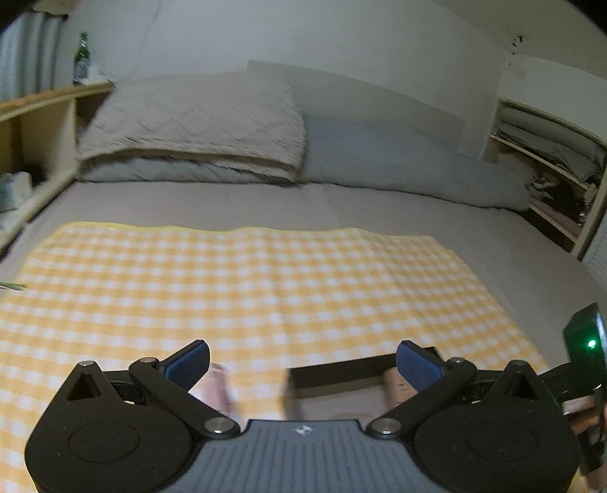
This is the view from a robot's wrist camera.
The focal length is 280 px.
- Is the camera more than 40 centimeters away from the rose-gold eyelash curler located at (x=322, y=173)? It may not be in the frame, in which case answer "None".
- None
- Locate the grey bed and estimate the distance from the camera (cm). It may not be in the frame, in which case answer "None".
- (x=266, y=205), 72.7 centimeters
